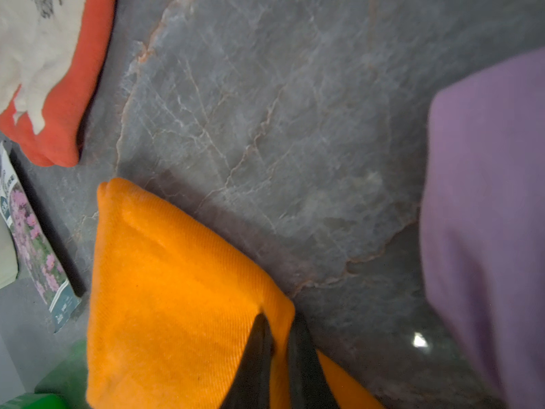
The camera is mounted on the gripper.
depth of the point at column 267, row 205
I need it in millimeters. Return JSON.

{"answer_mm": 93}

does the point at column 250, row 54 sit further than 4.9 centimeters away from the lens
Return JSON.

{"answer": true}

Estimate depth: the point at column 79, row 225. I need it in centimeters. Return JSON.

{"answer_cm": 18.4}

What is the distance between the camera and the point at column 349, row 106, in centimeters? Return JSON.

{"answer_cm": 7.1}

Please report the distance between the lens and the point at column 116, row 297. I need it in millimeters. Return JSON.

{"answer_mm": 138}

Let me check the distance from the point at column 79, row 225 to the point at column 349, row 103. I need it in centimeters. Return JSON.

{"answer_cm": 21.6}

